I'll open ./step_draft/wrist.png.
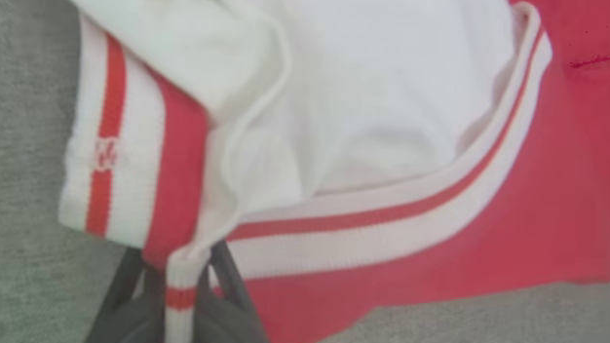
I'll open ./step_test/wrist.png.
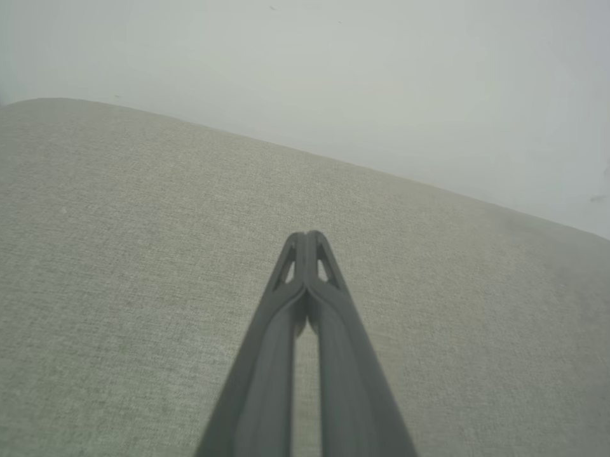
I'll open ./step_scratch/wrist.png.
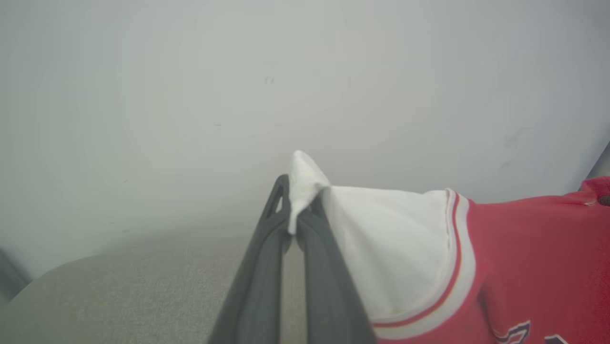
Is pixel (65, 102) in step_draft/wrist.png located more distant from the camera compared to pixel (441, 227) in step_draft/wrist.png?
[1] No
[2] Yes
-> [1]
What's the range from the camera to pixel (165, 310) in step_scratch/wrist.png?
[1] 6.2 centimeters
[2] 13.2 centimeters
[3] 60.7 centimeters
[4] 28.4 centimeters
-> [4]
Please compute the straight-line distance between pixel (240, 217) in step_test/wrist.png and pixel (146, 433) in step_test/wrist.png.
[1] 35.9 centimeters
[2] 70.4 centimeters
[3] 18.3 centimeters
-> [3]
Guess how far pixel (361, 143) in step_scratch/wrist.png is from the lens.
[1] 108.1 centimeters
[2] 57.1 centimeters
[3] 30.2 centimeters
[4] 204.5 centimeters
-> [2]
